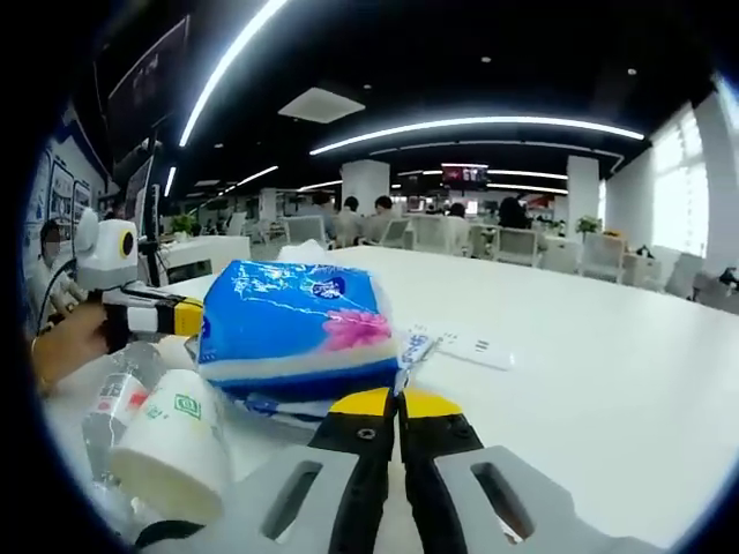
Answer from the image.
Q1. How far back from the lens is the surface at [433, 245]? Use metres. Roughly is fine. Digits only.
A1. 2.6

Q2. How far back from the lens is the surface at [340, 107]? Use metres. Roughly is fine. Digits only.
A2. 3.0

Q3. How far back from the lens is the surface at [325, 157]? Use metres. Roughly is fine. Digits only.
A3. 4.6

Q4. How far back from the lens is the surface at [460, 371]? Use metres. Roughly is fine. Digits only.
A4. 0.2

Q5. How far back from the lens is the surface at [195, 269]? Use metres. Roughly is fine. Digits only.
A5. 1.6

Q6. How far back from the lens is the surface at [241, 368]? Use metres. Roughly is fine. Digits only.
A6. 0.1

